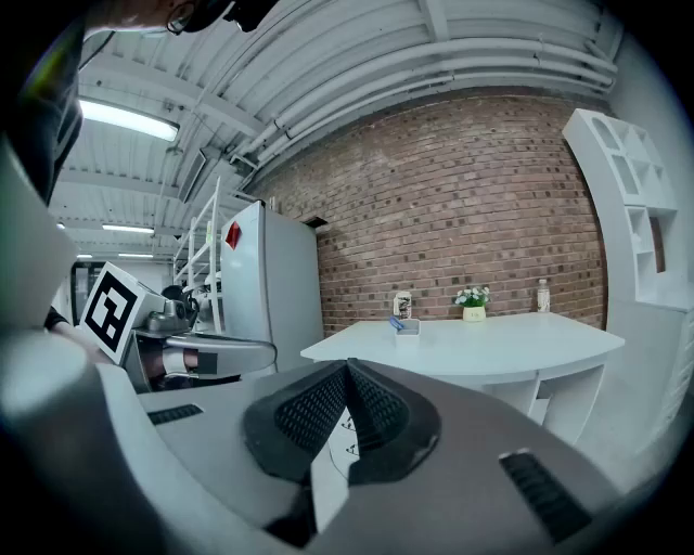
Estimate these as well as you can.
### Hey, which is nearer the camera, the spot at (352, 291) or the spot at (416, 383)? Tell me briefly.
The spot at (416, 383), I think.

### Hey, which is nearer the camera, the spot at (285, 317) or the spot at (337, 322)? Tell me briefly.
The spot at (285, 317), I think.

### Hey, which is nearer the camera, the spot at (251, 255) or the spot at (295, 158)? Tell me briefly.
The spot at (251, 255), I think.

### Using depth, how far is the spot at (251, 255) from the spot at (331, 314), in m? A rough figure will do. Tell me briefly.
About 0.74 meters.

